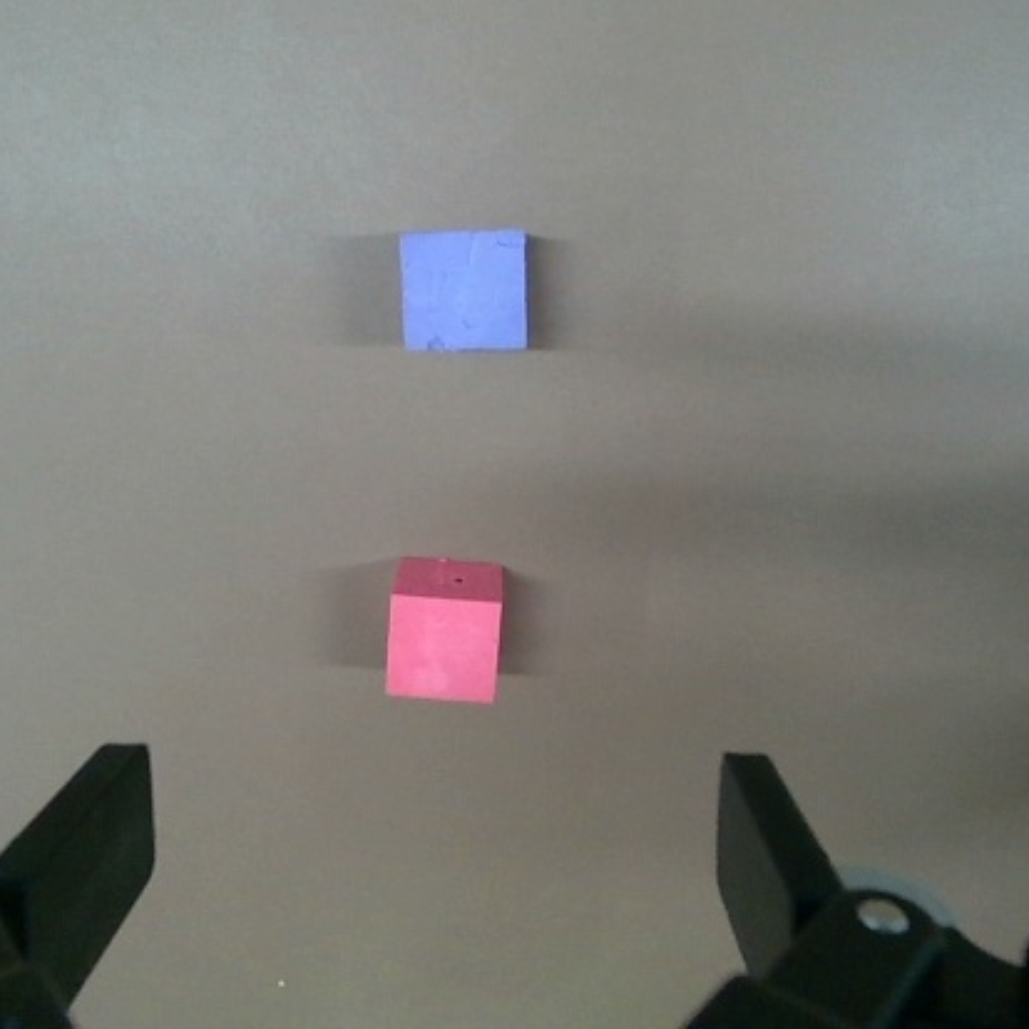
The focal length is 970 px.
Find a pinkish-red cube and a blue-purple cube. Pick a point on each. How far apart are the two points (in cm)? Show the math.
Pinkish-red cube: pixel (441, 640), depth ≈ 52.0 cm
Blue-purple cube: pixel (466, 292), depth ≈ 47.8 cm
Gap across the image ≈ 18.2 cm
Depth gap = 52.0 - 47.8 = 4.2 cm
Distance = √(gap across the image² + depth gap²) = √(18.2² + 4.2²) = 18.7 cm
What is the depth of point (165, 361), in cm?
54.5
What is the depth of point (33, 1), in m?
0.504
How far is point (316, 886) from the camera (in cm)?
61.8
